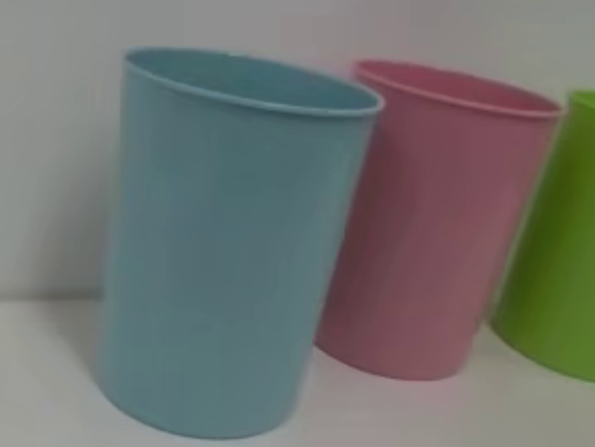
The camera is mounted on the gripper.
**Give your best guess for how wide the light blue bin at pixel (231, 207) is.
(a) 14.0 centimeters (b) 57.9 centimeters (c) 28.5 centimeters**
(a)

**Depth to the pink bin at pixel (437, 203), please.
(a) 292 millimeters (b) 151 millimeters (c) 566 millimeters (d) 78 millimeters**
(c)

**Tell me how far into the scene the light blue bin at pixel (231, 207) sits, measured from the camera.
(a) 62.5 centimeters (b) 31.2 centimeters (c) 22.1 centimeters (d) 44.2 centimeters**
(d)

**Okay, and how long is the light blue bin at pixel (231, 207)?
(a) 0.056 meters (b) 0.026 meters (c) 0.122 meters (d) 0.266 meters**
(d)

